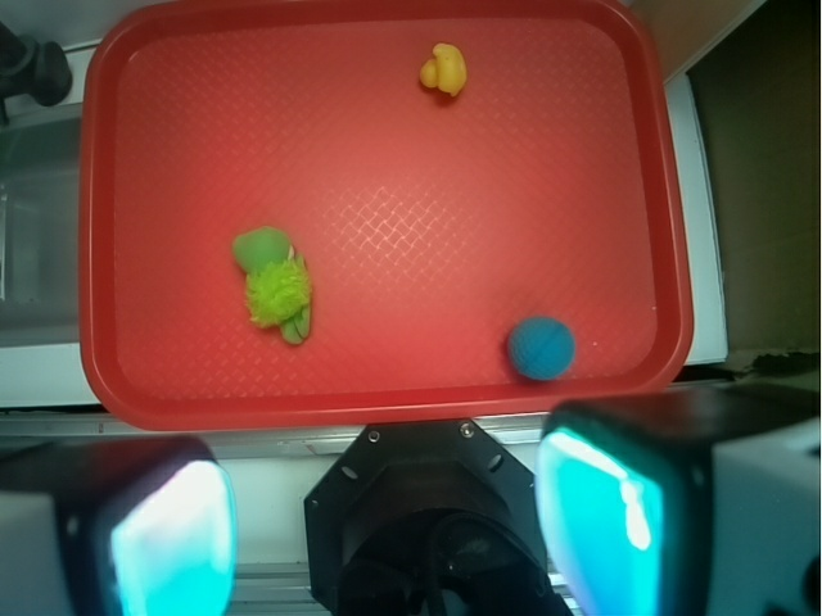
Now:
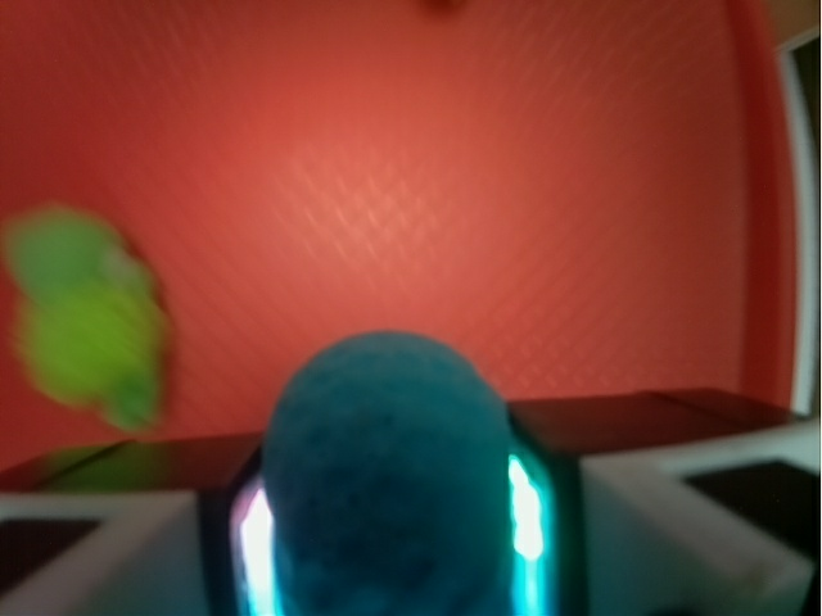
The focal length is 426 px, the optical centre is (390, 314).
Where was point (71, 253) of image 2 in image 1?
[270, 245]
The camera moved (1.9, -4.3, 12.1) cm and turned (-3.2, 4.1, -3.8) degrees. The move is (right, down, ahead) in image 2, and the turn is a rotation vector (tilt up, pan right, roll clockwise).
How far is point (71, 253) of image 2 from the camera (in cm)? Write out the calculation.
Same point in image 1: (270, 245)
Lens distortion: too large to triangulate
Estimated depth ≈ 14.2 cm
